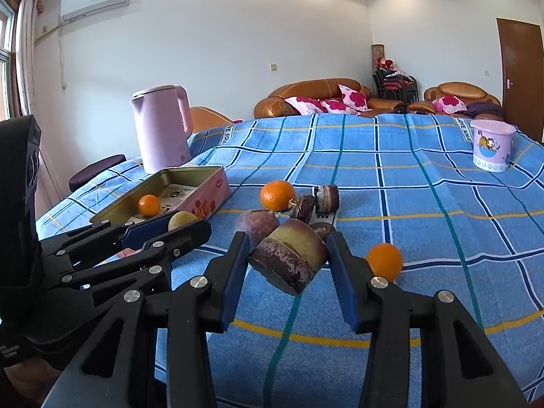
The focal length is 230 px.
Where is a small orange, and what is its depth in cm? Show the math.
Position in the image: (274, 196)
Endpoints: (259, 195), (295, 195)
Size in pixels = 295 − 259 = 36 px
Real size ≈ 4.7 cm
Distance from the camera = focal length × real size ÷ size in pixels = 230 × 4.7 ÷ 36 = 30.0 cm
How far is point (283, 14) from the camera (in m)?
2.590
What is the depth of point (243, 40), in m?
2.382
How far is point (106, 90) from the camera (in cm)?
160.8
